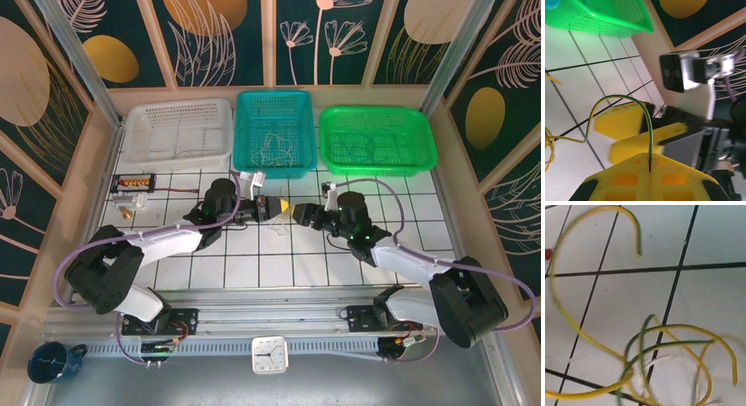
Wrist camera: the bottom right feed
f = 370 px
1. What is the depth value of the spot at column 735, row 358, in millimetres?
218
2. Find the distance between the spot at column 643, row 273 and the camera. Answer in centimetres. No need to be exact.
30
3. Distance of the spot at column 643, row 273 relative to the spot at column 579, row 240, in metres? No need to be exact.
0.12
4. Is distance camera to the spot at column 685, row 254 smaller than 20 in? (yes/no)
yes
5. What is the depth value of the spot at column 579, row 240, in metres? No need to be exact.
0.40
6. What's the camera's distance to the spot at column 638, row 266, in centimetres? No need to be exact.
31
